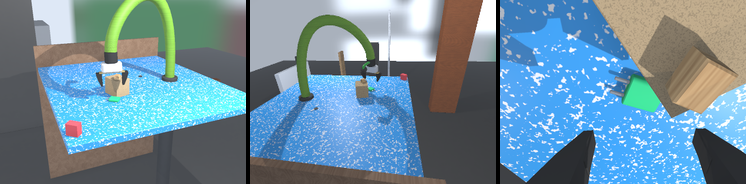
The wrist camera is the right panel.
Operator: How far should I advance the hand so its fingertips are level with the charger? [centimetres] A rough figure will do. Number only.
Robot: 6
